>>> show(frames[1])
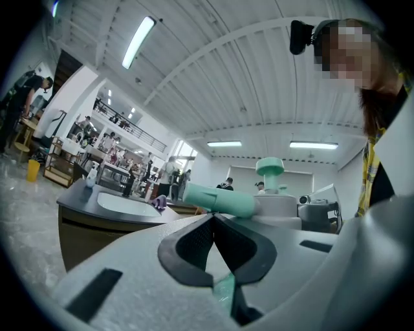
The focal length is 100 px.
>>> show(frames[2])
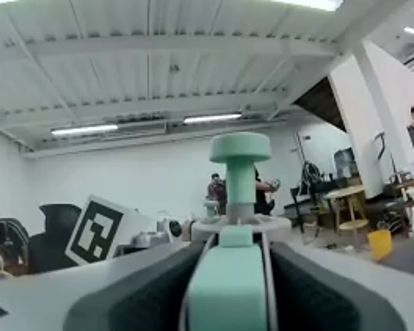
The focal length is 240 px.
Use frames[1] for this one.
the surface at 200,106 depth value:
2.26m
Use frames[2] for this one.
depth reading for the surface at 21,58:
2.13m
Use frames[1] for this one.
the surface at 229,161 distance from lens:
4.63m
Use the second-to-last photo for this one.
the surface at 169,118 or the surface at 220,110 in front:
The surface at 220,110
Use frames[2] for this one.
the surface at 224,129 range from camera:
5.15m
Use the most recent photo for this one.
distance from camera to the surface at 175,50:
2.54m
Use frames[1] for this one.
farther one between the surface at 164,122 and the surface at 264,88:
The surface at 164,122
